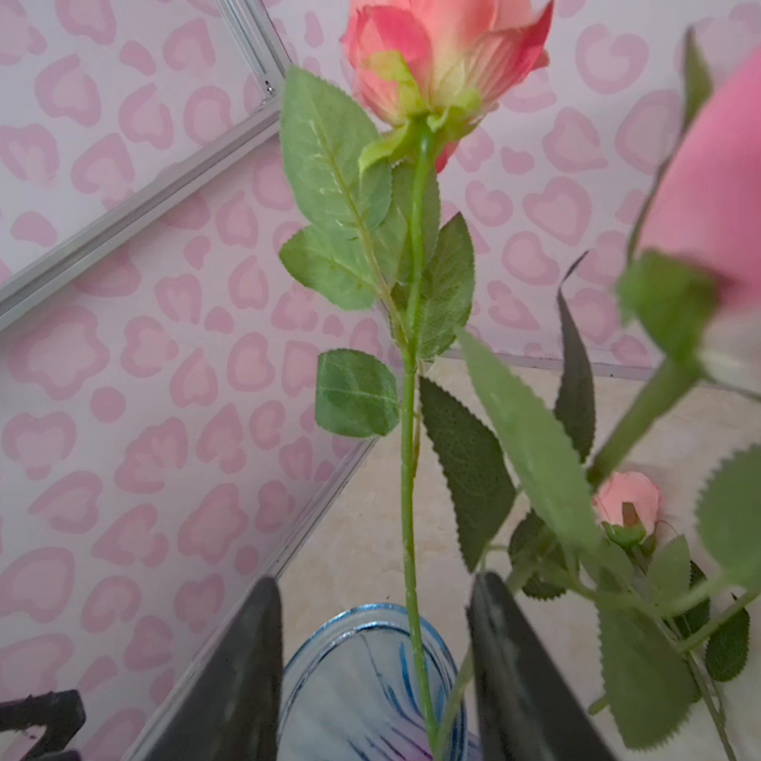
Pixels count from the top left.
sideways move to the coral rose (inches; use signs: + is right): +1.1
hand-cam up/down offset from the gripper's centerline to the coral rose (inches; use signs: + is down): -3.4
